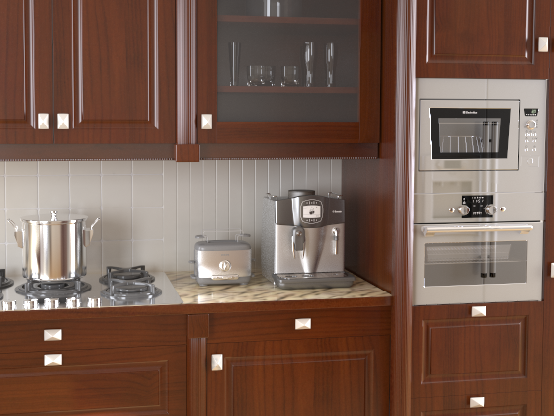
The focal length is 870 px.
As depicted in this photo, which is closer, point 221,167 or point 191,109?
point 191,109

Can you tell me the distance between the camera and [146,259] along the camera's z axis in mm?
3318

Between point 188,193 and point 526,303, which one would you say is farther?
point 188,193

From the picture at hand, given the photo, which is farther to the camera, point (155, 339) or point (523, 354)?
point (523, 354)

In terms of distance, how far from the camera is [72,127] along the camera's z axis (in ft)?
9.06

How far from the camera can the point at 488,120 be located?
2.97 meters

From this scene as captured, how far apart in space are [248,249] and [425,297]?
624 millimetres

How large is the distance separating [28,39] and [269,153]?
2.83 ft

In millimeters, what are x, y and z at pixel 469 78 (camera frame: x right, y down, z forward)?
(645, -434, 2936)

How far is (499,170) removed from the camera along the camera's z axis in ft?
9.84

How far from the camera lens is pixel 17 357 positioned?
268cm

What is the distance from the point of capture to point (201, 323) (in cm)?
276

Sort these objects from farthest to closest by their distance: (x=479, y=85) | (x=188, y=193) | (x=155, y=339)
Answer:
(x=188, y=193), (x=479, y=85), (x=155, y=339)

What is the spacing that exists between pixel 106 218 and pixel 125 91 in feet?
2.15

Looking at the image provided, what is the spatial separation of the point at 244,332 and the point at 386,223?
1.99 ft

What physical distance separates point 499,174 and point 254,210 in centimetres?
94

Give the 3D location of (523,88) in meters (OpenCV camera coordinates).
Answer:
(0.84, -0.41, 2.98)

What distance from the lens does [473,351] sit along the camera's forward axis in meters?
3.03

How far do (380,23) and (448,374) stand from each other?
1218mm

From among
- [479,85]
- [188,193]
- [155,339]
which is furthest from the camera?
[188,193]

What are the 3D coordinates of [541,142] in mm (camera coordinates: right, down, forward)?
(905, -224, 3017)

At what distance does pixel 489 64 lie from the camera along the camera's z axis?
294 cm

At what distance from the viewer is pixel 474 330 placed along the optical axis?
3019 millimetres
